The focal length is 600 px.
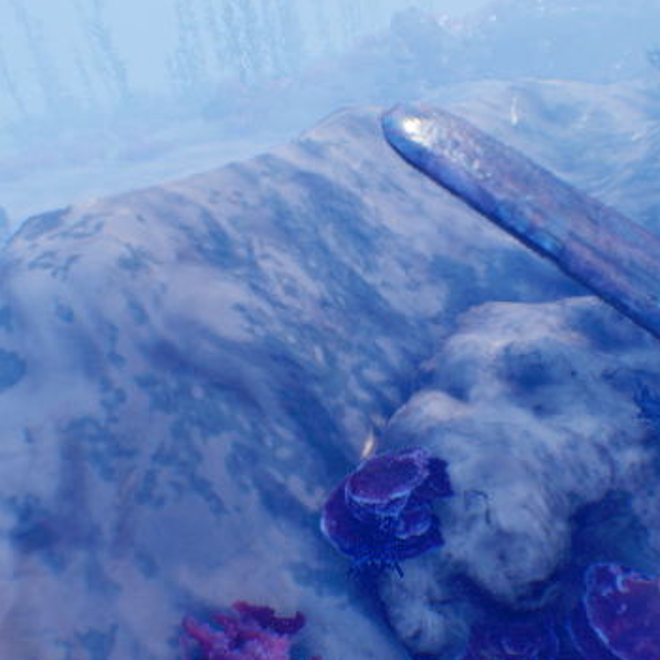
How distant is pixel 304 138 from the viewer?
389 inches

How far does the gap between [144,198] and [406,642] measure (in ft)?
18.0

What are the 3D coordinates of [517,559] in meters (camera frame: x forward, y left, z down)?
(5.08, -1.59, 1.92)

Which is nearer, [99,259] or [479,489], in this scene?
[479,489]

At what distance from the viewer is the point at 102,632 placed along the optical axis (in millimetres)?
5203

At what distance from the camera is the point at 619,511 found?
5914mm

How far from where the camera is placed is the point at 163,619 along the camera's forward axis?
537 cm

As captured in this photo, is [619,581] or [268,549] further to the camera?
[268,549]

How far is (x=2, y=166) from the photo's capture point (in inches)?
1033

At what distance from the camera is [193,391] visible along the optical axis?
6097mm

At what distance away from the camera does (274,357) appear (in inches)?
264

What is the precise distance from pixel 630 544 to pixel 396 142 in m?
4.61

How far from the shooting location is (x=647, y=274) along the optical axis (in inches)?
257

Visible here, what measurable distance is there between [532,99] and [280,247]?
790cm

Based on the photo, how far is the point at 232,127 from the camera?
82.0 feet

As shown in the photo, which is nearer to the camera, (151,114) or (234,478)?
(234,478)

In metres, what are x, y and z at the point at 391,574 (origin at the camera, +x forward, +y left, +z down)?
(5.73, -0.59, 2.28)

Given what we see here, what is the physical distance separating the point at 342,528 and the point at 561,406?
2.61m

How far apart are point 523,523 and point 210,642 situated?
2.77 meters

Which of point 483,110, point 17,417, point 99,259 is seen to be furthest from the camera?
point 483,110

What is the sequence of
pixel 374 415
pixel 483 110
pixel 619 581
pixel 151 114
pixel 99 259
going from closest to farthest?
1. pixel 619 581
2. pixel 99 259
3. pixel 374 415
4. pixel 483 110
5. pixel 151 114

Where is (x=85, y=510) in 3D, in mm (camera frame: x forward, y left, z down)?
(5590, 2169, 1600)

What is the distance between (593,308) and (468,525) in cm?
356
